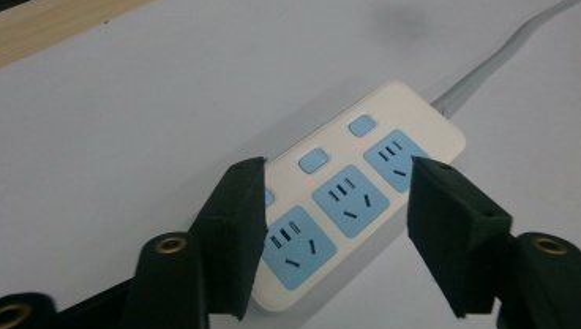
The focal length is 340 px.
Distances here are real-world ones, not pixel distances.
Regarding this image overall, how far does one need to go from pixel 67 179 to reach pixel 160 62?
11.2cm

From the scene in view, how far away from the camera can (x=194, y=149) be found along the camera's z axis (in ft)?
0.81

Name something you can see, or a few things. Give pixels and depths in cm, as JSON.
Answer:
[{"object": "power strip", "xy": [352, 201], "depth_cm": 19.8}, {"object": "small blue switches", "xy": [313, 162], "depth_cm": 20.9}]

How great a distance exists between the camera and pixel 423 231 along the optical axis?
9.0 centimetres

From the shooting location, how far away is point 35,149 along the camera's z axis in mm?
243

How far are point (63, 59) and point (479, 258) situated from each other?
32.1 cm

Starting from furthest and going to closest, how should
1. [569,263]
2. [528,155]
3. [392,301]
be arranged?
[528,155], [392,301], [569,263]

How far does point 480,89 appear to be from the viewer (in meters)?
0.28

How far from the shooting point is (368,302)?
0.20 m

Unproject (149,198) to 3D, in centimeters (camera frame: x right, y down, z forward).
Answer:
(-9.2, 2.2, 22.8)

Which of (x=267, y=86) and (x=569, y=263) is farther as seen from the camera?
(x=267, y=86)

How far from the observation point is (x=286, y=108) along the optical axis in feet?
0.86

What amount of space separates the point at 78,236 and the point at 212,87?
0.446 feet

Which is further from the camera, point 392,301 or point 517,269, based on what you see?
point 392,301

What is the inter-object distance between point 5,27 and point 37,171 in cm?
14.7

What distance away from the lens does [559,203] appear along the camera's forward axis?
9.06 inches

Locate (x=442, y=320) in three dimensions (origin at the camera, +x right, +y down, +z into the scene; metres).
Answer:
(0.089, 0.091, 0.195)

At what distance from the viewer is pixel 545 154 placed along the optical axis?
0.815 feet
